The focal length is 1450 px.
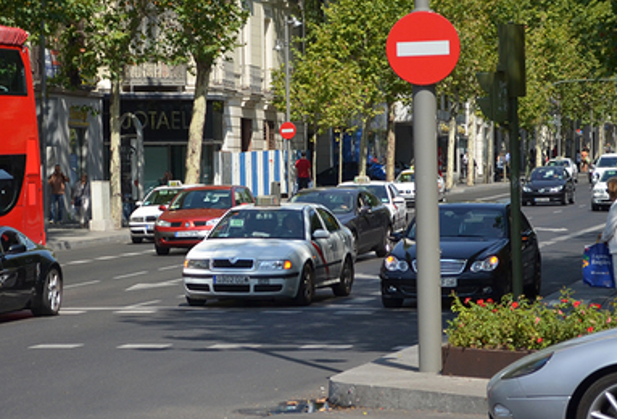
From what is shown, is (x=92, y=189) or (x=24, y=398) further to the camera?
(x=92, y=189)

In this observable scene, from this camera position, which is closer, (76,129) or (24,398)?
(24,398)

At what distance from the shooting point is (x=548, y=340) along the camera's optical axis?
33.8ft

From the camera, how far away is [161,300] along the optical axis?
2174 cm

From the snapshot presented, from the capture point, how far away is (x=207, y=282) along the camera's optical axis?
2012cm

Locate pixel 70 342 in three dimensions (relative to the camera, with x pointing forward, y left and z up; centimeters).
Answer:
(1597, 264, -147)

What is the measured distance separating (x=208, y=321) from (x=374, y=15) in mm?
47586

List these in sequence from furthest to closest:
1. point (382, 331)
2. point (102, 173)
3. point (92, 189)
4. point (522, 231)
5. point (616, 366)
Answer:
point (102, 173) → point (92, 189) → point (522, 231) → point (382, 331) → point (616, 366)

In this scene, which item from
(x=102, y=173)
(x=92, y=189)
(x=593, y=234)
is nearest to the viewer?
(x=593, y=234)

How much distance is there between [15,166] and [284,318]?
824 cm

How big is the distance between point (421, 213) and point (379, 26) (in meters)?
54.7

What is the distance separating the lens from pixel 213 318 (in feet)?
61.7

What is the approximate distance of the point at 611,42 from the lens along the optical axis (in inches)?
668

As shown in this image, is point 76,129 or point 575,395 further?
point 76,129

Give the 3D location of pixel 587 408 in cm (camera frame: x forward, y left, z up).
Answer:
(751, -144, -103)

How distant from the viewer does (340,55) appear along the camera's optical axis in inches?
2549

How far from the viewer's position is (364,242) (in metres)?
30.5

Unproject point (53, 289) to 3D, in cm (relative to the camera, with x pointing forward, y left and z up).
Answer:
(1976, 348, -109)

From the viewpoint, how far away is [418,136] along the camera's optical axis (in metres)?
11.0

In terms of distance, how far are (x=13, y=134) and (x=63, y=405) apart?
47.4 ft

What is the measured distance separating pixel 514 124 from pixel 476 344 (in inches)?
90.7

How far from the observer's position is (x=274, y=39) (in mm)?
70896

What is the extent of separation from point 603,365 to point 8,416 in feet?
15.9
